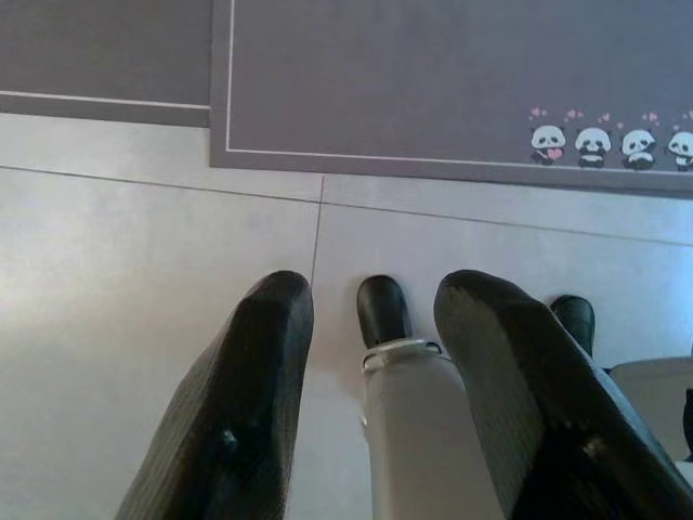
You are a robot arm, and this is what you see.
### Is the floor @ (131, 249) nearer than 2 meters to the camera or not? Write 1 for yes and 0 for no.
1

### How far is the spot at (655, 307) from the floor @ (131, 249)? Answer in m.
0.786

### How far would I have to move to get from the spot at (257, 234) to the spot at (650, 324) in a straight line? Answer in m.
0.601

